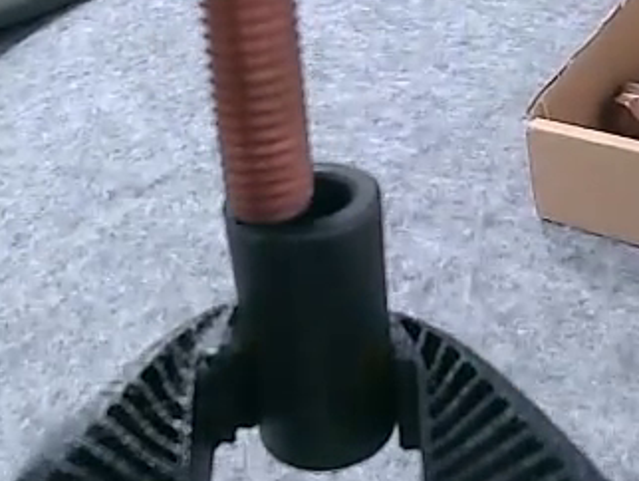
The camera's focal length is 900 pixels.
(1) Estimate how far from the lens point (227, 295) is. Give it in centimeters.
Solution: 30 cm or so.
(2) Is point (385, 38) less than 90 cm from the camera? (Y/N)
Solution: Y
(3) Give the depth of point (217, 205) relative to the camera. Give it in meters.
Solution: That's 0.34 m.
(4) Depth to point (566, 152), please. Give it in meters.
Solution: About 0.27 m.
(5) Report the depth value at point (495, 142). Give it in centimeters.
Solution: Estimated at 33 cm.
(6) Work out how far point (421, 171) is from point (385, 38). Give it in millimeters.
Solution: About 101 mm apart.
